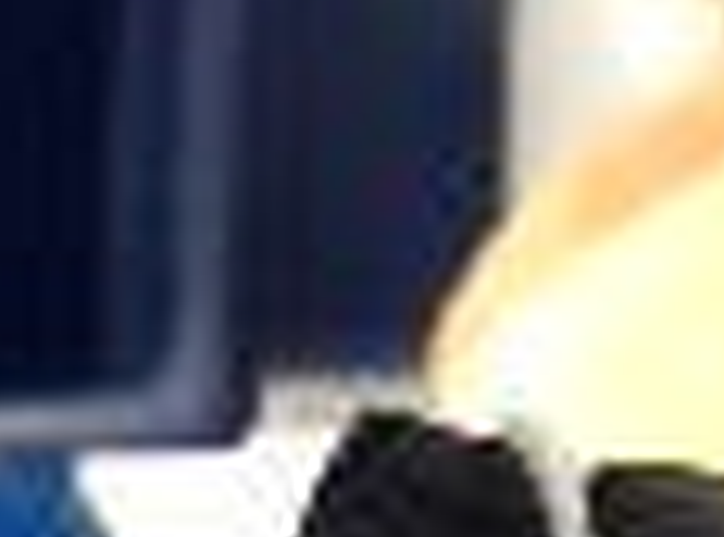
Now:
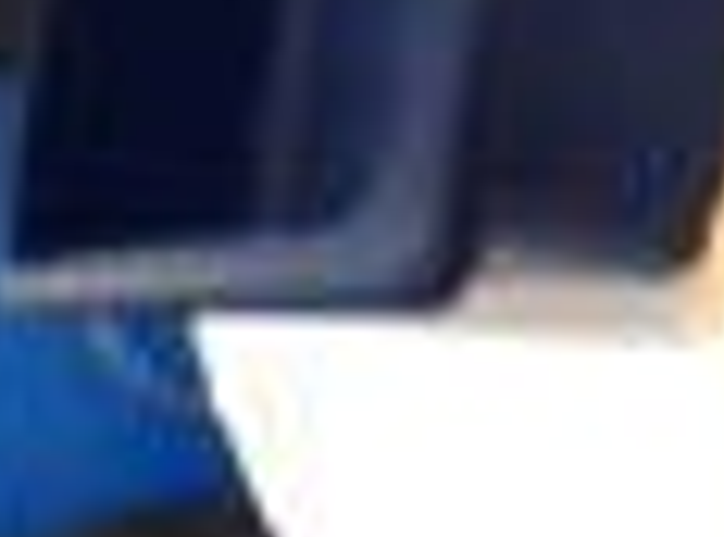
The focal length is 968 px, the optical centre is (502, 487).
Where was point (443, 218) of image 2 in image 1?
[224, 366]
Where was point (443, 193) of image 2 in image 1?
[223, 339]
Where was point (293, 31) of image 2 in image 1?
[117, 150]
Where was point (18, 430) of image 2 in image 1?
out of view
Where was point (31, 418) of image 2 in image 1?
out of view
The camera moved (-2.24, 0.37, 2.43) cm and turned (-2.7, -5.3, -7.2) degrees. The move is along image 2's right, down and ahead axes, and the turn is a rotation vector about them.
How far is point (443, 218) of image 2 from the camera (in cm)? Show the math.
Match in image 1: (224, 366)
Lens distortion: too large to triangulate
Depth ≈ 14.2 cm
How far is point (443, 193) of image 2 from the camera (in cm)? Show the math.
Match in image 1: (223, 339)
Lens distortion: too large to triangulate
Depth ≈ 14.2 cm
